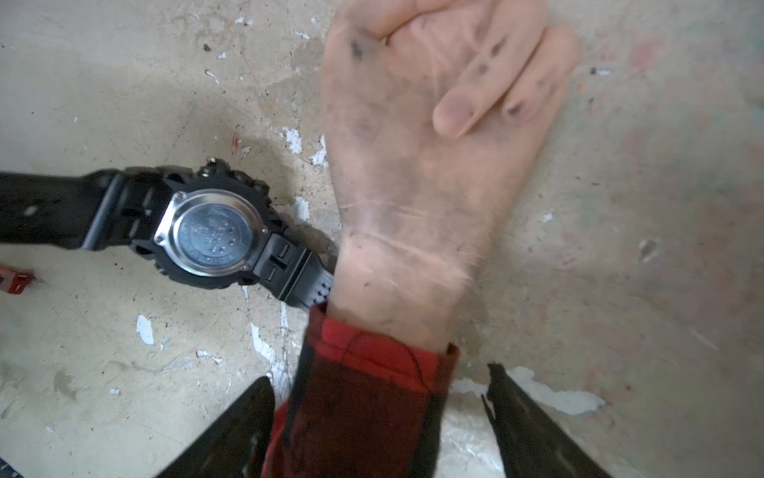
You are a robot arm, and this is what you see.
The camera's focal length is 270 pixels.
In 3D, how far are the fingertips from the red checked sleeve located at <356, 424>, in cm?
That's about 1.8 cm.
